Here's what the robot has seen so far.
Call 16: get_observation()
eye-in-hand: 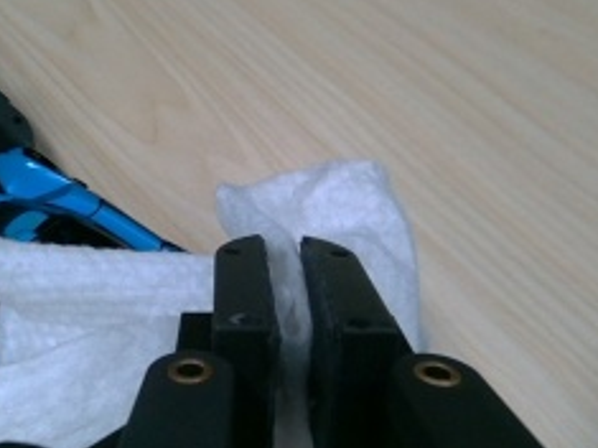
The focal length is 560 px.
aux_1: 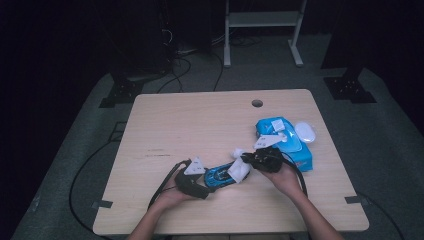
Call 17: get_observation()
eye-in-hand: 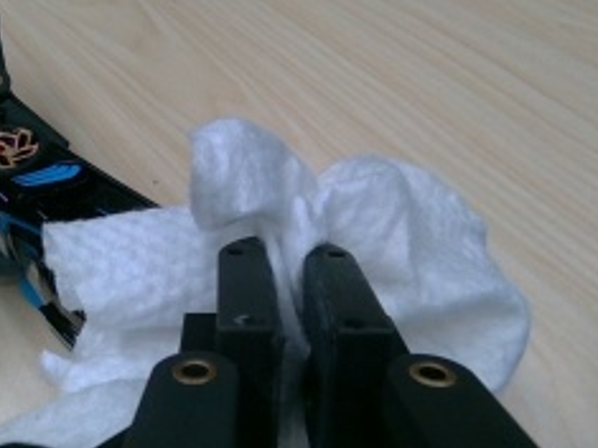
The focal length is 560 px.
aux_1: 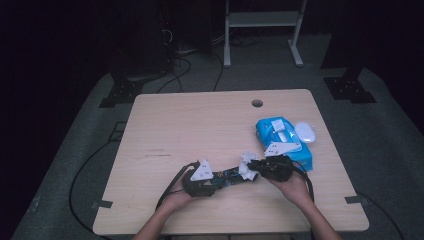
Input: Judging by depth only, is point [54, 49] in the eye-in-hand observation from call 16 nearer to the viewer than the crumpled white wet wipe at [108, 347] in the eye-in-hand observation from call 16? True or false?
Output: False
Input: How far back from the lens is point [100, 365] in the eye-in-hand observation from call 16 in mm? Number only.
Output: 101
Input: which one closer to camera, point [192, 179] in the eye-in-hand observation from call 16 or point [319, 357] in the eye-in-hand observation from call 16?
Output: point [319, 357] in the eye-in-hand observation from call 16
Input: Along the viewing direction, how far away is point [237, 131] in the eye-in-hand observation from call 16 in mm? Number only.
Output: 221
